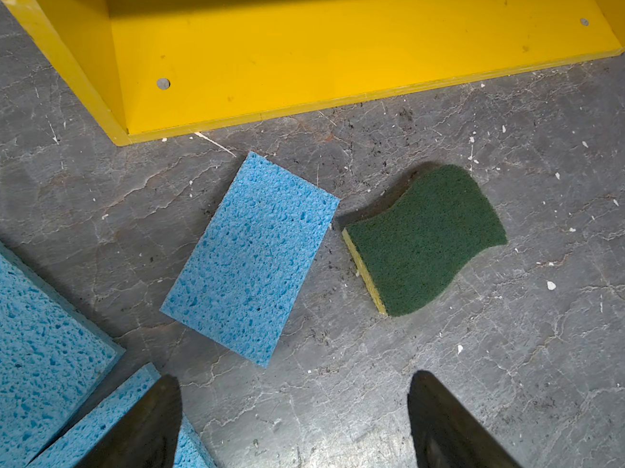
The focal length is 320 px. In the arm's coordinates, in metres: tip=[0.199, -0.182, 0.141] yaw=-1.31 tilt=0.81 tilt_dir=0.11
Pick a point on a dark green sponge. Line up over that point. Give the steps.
Dark green sponge: pixel (410, 246)
Going straight down, the gripper lands at: (269, 364)
Gap right in the image ≈ 0.098 m
Gap up in the image ≈ 0.071 m
Image right, in the arm's axes = (cos(yaw), sin(yaw)) = (cos(-1.31), sin(-1.31)) = (0.258, -0.966)
Image up, in the arm's axes = (-sin(yaw), cos(yaw)) = (0.966, 0.258)
Move = gap right × image right + gap up × image up = 0.098 × (0.258, -0.966) + 0.071 × (0.966, 0.258) = (0.094, -0.076) m
Goal = tip + move = (0.199, -0.182) + (0.094, -0.076) = (0.293, -0.258) m
Length of the move = √(0.094² + (-0.076)²) = 0.121 m
Lined up before moving (within 0.02 m)? 0.121 ≥ 0.02, so no
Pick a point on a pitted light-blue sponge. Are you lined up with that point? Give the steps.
Pitted light-blue sponge: pixel (235, 290)
Going straight down, the gripper lands at: (269, 364)
Gap right in the image ≈ -0.023 m
Gap up in the image ≈ 0.042 m
Image right, in the arm's axes = (cos(yaw), sin(yaw)) = (cos(-1.31), sin(-1.31)) = (0.258, -0.966)
Image up, in the arm's axes = (-sin(yaw), cos(yaw)) = (0.966, 0.258)
Move = gap right × image right + gap up × image up = -0.023 × (0.258, -0.966) + 0.042 × (0.966, 0.258) = (0.035, 0.033) m
Goal = tip + move = (0.199, -0.182) + (0.035, 0.033) = (0.234, -0.149) m
Length of the move = √(0.035² + 0.033²) = 0.048 m
Lined up (within 0.02 m)? 0.048 ≥ 0.02, so no
